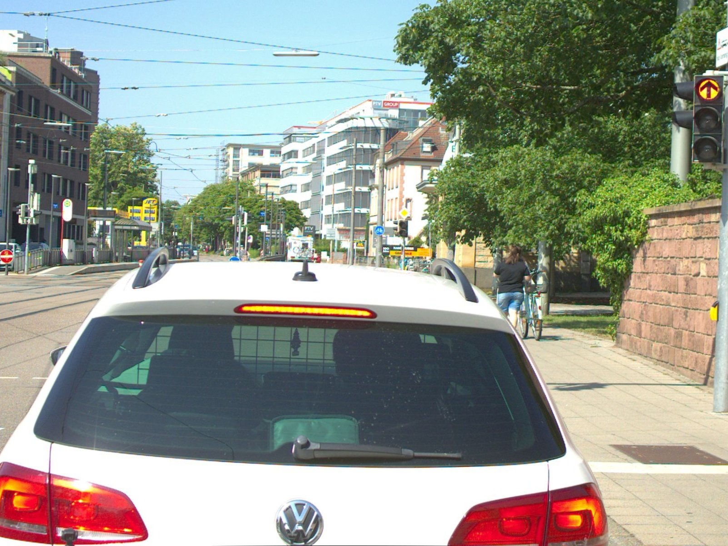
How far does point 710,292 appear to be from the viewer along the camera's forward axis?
18.5 m

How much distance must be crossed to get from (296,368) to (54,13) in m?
24.5

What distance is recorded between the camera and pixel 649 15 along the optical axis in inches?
1016

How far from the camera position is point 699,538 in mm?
7903

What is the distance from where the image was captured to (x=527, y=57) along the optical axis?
999 inches

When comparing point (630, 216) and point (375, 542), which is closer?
point (375, 542)

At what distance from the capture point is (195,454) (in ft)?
12.0

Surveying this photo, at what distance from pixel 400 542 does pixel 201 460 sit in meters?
0.51

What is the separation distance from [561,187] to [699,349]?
849 inches

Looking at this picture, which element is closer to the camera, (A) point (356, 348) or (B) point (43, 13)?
(A) point (356, 348)

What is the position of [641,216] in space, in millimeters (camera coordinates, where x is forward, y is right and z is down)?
(21819, 3867, -781)

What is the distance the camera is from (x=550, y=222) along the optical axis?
39.5 m

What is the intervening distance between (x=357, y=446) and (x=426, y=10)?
2467 cm

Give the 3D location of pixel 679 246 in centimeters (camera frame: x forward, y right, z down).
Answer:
(2009, 405, -34)

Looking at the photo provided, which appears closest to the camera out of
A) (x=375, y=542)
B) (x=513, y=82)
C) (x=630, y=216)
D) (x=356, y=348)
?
(x=375, y=542)

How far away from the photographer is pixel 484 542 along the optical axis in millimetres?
3666

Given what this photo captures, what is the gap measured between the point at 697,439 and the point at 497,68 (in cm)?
1363

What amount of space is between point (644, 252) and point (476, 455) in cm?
1888

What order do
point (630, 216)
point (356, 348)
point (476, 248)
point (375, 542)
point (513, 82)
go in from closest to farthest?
point (375, 542)
point (356, 348)
point (630, 216)
point (513, 82)
point (476, 248)

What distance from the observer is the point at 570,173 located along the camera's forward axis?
1525 inches

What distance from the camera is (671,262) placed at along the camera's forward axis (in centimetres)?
2057

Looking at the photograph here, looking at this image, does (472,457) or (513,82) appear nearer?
(472,457)

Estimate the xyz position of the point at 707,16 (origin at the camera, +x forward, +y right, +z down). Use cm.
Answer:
(2313, 508, -377)
